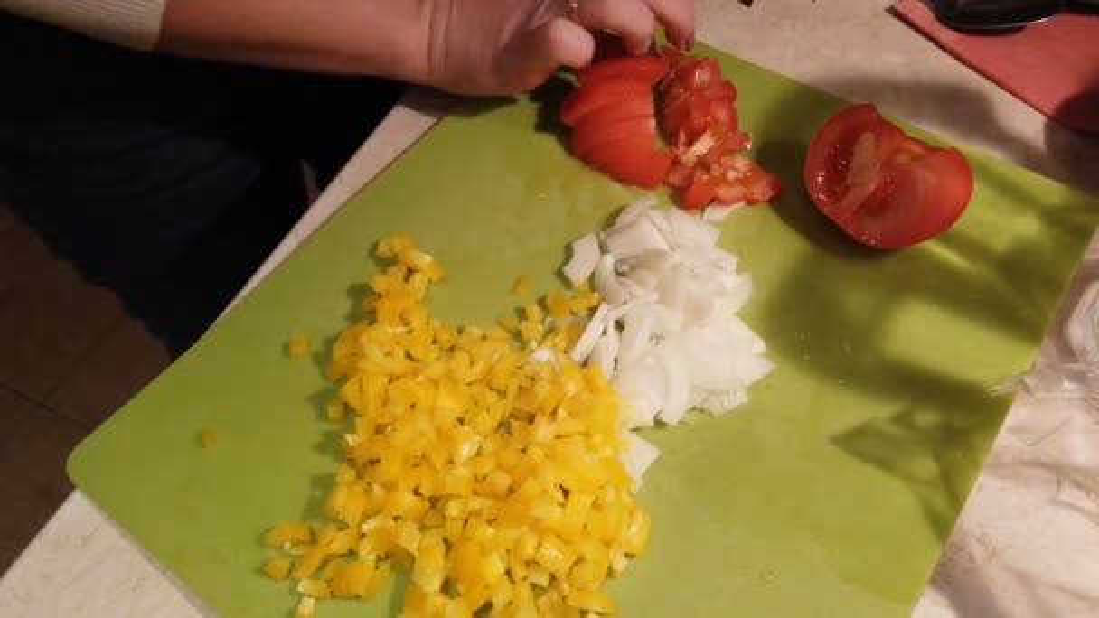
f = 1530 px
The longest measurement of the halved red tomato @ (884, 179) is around 7 cm.
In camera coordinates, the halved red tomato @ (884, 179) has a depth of 64 cm.
